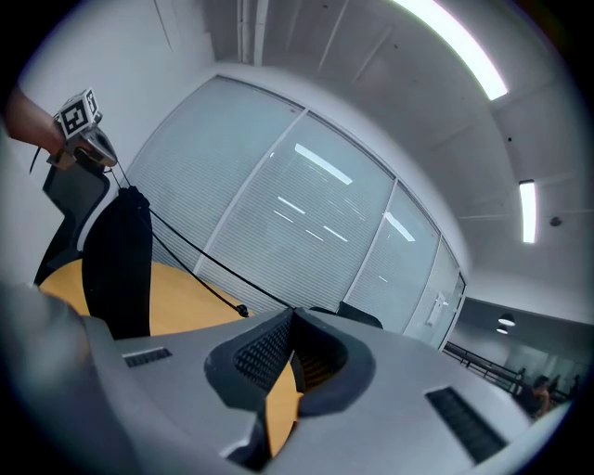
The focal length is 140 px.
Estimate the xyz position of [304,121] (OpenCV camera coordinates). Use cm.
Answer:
(6.6, -101.6, 98.7)

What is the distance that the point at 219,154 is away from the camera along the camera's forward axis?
0.858m

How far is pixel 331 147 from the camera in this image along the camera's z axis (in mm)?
1037

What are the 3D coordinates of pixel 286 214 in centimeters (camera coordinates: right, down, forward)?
(-7.5, -17.3, 96.3)

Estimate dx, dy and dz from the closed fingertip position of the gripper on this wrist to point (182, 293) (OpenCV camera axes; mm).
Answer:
(-562, 216, 448)

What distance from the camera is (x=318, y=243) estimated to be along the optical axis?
1.014m

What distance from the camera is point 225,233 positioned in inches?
34.69

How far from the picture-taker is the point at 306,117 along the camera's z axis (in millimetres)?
991

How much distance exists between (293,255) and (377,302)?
0.927 metres

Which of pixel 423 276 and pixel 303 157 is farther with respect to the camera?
pixel 423 276

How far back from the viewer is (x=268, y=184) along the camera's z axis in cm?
93.5

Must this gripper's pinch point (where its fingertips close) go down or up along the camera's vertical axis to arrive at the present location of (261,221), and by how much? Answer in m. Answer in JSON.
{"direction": "up", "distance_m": 0.178}

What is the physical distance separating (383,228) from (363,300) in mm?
662

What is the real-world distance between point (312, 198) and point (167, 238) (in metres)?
1.093

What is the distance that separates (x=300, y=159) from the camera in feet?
3.217

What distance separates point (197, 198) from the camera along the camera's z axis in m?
0.833

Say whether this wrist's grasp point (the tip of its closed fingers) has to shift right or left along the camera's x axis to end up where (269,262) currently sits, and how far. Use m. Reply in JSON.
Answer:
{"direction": "left", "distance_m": 0.182}

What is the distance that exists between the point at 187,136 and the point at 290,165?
2.880 ft

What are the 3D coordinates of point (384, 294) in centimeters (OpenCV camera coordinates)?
(83.7, 52.6, 116.2)

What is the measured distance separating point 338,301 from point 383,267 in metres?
0.527

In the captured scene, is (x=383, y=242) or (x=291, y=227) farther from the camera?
(x=383, y=242)

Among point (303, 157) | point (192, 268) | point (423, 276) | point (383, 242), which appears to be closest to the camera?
point (192, 268)

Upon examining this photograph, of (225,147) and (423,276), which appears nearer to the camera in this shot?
(225,147)

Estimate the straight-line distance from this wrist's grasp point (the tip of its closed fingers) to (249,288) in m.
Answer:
0.918

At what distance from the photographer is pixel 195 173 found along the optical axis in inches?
32.35

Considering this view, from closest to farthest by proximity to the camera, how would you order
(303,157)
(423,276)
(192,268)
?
(192,268), (303,157), (423,276)

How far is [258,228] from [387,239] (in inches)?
44.02
